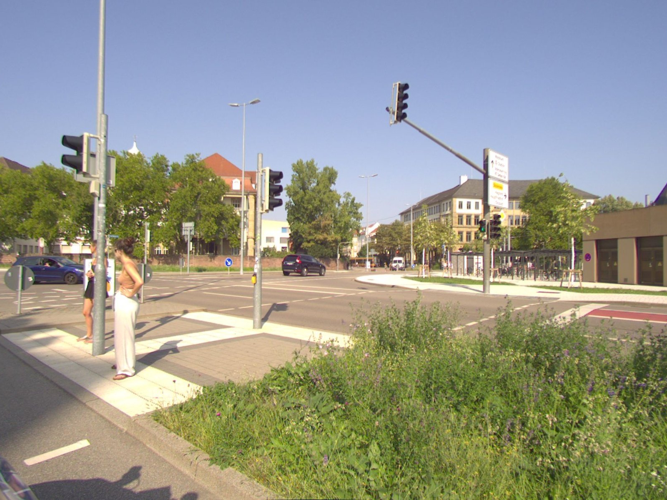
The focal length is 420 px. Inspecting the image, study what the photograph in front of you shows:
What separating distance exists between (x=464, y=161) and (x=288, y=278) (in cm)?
1727

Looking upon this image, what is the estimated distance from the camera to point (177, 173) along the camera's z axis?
69102mm

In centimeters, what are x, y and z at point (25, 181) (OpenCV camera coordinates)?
(-4942, -1074, 6479)

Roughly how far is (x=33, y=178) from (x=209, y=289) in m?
65.0

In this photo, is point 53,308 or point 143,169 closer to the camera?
point 53,308

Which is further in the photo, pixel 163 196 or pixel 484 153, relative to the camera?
pixel 163 196

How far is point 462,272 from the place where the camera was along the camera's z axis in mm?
55299

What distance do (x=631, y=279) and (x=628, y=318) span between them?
19452 mm

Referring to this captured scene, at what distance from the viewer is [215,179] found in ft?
227

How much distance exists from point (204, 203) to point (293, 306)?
59.4 m

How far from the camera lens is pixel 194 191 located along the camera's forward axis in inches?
2595

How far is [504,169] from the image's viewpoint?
62.2 feet

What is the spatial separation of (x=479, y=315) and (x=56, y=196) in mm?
75464

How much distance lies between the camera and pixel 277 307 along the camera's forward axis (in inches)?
464

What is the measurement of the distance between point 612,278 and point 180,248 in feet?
204

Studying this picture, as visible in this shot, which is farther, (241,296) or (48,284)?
(48,284)

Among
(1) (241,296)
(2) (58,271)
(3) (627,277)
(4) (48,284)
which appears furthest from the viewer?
(3) (627,277)

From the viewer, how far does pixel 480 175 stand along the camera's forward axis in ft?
61.3

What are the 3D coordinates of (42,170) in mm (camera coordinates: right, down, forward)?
(-45993, -12176, 63838)

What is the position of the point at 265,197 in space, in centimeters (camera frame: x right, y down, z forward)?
(-134, -100, 811)

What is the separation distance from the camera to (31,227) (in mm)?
62551

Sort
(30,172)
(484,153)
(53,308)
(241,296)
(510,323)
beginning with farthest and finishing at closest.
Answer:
(30,172) > (484,153) > (241,296) > (53,308) > (510,323)

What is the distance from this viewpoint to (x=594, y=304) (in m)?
13.8
